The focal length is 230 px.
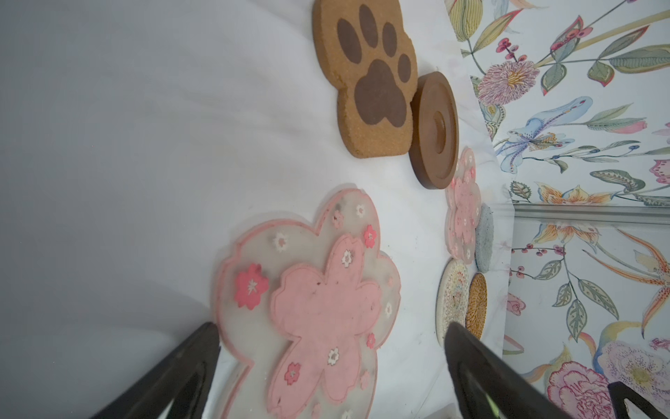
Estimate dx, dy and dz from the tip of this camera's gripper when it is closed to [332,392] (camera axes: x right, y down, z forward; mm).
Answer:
(1, 60, 54)

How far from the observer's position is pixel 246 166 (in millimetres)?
106

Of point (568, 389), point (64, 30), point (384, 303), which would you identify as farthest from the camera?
point (568, 389)

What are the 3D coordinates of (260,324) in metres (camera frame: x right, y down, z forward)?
(-0.034, 0.054, 0.112)

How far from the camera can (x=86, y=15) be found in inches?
2.74

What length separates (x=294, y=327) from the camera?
0.413 ft

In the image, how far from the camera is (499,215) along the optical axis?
1.714 feet

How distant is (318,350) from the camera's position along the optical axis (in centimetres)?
13.9

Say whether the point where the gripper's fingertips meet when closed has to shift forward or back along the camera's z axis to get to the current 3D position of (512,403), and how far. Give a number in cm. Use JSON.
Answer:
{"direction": "back", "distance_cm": 3.3}

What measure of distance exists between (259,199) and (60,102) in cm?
6.6

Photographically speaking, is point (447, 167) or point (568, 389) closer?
point (447, 167)

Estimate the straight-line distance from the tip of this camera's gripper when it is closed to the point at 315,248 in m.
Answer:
0.050

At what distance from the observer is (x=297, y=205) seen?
0.126 meters

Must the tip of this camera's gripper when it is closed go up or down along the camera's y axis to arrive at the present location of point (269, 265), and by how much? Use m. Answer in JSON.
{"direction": "up", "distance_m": 0.023}

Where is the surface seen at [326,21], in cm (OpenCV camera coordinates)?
(-0.3, -9.4, 13.0)

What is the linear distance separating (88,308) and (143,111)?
0.060 meters

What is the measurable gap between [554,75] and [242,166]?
1.619 feet

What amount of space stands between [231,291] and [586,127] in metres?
0.628

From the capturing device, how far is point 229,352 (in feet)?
0.333

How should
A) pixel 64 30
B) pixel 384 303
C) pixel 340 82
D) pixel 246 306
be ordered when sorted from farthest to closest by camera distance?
pixel 384 303 → pixel 340 82 → pixel 246 306 → pixel 64 30

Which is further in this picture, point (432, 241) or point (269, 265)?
point (432, 241)

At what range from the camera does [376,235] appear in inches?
7.09

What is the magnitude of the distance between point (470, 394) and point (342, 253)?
88 millimetres

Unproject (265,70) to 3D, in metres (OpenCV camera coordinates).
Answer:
(-0.031, -0.059, 0.112)

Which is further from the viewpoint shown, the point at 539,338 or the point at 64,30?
the point at 539,338

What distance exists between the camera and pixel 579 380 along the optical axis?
53.9 cm

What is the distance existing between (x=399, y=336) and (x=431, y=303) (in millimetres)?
73
